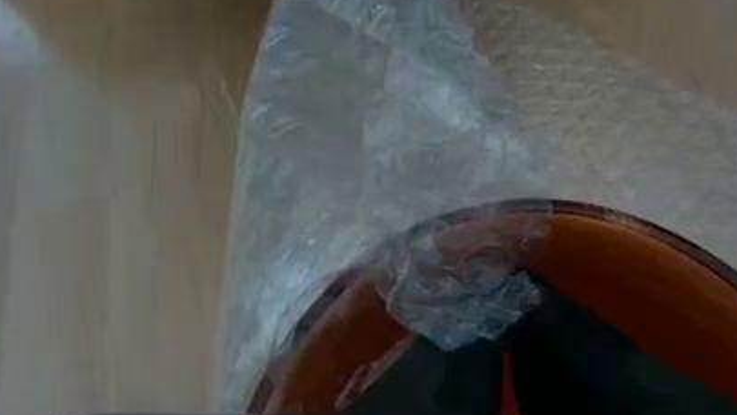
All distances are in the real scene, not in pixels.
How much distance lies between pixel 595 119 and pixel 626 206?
0.04 meters

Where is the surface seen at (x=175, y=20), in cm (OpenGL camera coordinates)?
(-9.4, 9.2, -30.3)

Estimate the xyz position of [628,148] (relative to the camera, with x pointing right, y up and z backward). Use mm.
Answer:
(94, 21, -203)

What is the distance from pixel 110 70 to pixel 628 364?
291 mm

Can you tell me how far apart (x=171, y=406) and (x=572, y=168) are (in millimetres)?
161

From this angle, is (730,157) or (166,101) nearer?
(730,157)

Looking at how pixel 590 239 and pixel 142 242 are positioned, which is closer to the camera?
pixel 590 239

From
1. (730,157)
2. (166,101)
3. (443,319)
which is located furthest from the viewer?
(166,101)

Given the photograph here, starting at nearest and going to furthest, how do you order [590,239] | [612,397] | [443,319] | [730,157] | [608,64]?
[612,397], [443,319], [590,239], [730,157], [608,64]

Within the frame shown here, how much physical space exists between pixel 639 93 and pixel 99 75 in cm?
24.7

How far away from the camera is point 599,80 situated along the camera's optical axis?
0.22 m

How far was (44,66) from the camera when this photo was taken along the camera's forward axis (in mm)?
313

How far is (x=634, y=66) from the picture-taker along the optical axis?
0.713 ft

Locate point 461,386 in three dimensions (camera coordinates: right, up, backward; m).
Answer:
(0.010, -0.019, -0.063)

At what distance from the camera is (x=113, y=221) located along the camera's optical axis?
9.98 inches

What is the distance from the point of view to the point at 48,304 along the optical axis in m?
0.24

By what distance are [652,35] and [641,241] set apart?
147mm

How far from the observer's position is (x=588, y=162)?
8.06 inches

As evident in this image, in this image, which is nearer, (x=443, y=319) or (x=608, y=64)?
(x=443, y=319)

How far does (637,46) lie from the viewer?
0.22m

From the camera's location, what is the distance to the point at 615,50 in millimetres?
222

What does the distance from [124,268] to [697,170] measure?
0.710 ft

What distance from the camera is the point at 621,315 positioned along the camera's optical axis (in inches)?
4.43
